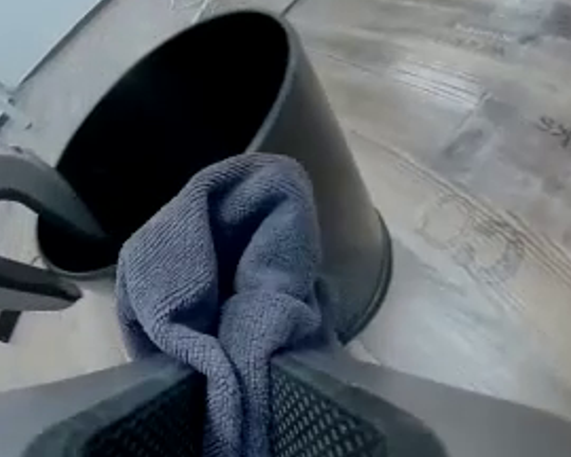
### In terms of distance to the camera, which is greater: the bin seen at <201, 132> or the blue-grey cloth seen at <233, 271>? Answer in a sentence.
The bin is the farther one.

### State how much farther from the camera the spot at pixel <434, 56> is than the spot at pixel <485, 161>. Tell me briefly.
Around 9.9 cm deeper.

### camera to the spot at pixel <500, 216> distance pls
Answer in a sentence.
I'd say 30.6 cm.

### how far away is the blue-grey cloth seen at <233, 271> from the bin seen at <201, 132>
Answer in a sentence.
I'd say 19.9 cm.

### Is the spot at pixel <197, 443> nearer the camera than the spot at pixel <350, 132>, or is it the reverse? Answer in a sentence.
The closer one is the spot at pixel <197, 443>.

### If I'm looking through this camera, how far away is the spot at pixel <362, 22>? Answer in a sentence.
The depth is 54.7 cm.

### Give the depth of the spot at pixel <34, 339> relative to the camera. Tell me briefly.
About 51.9 cm.

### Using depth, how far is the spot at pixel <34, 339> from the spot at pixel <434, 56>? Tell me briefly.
About 88.3 cm, straight-line.

